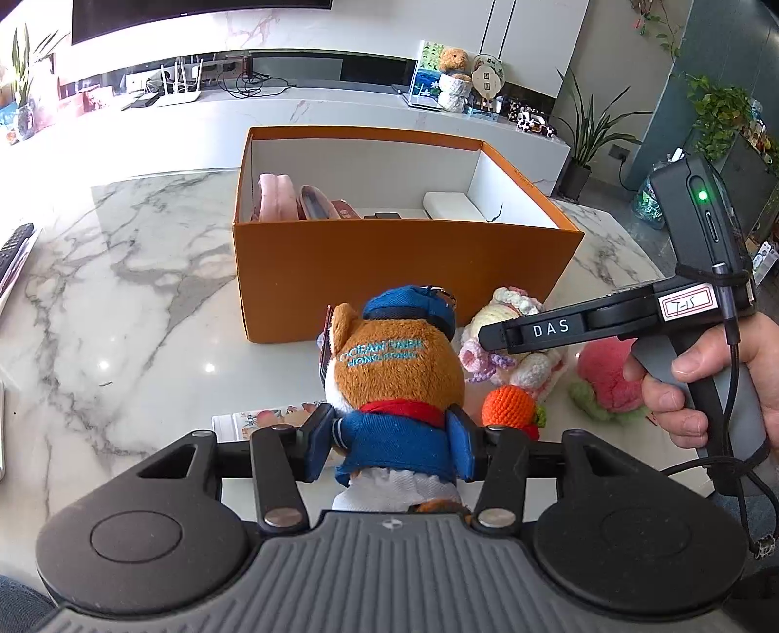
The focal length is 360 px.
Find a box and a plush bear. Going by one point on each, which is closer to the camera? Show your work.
Box: at (298, 267), depth: about 24.4 cm
Plush bear: at (393, 377), depth: about 13.9 cm
Depths: 13.9 < 24.4
Answer: plush bear
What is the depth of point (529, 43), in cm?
125.3
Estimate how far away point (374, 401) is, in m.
0.135
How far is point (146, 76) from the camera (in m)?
1.059
